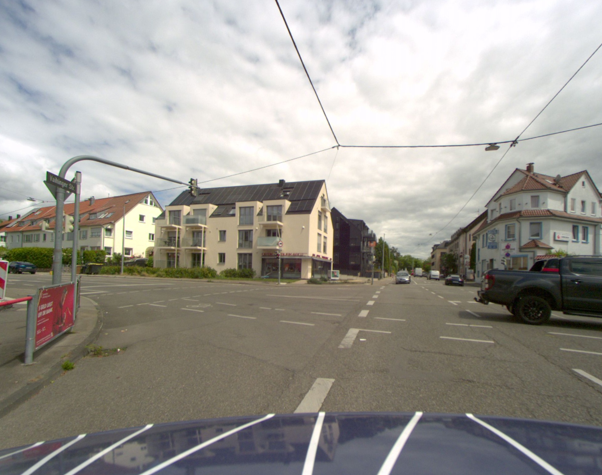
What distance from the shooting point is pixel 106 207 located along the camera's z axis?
5333cm

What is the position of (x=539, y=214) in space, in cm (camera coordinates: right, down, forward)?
(2412, -230, 2770)

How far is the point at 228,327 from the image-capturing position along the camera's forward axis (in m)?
7.54

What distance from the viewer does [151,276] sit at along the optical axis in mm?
32954

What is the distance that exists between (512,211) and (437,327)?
30.2 meters

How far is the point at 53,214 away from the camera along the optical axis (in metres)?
10.5

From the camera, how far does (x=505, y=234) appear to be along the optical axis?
30009 mm

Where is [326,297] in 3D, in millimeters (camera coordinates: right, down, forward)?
(1334, 3163, 14729)

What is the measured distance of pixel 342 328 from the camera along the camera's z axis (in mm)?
7382

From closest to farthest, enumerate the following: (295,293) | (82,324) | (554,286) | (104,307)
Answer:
(554,286) → (82,324) → (104,307) → (295,293)

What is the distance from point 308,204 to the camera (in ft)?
111

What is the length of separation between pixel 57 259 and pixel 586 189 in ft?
145

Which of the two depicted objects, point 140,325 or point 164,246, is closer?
point 140,325

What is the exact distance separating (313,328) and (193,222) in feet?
104

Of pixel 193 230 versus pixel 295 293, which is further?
pixel 193 230

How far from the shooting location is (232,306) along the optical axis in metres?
11.1

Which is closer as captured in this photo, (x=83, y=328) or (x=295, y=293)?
(x=83, y=328)

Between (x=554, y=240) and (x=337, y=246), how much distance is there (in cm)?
2889

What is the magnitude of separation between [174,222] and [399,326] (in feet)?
122

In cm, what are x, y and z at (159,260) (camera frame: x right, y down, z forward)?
(-1841, 323, 3885)

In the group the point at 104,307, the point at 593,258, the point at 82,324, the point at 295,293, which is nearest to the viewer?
the point at 82,324

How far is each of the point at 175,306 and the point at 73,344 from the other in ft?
16.7

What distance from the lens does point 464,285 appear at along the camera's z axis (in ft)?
25.1
